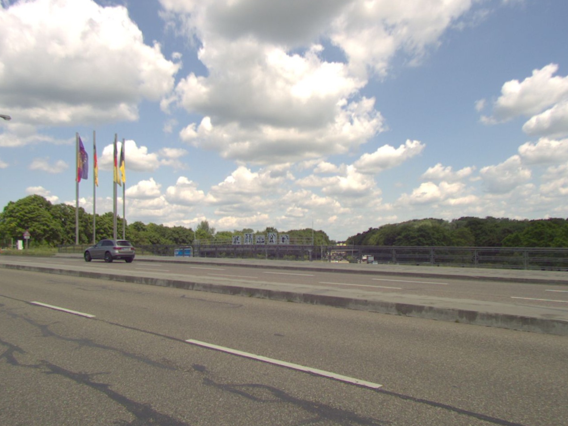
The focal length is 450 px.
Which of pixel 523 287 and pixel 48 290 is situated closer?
pixel 48 290

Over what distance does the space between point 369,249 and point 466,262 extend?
5.65 meters

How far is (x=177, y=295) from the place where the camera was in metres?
10.7

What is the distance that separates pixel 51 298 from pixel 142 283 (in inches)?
120

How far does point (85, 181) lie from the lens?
240 feet

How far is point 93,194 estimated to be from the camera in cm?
7227

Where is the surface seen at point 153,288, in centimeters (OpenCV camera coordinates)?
(-369, 207, 1229)

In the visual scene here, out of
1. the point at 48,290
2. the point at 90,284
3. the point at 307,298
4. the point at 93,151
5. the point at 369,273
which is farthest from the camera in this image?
the point at 93,151

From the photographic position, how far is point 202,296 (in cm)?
1062

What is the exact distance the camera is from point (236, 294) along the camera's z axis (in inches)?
414

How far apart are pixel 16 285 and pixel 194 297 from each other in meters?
7.41

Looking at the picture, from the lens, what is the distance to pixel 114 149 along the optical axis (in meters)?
74.9

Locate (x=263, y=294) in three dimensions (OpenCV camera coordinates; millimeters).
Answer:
(-476, 1790, 10042)

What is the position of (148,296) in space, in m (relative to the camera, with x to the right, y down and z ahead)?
(-3.37, 2.00, 10.77)

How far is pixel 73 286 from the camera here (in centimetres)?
1324

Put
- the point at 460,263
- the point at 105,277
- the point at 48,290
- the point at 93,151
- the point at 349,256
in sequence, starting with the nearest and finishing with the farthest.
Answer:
the point at 48,290, the point at 105,277, the point at 460,263, the point at 349,256, the point at 93,151

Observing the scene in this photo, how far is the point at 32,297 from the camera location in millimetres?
10791

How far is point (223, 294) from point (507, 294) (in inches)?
302

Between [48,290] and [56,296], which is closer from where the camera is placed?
[56,296]

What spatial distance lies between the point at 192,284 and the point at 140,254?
797 inches

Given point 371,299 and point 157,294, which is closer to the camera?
point 371,299

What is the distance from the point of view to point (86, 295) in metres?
11.2

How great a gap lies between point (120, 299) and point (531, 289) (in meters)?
12.3
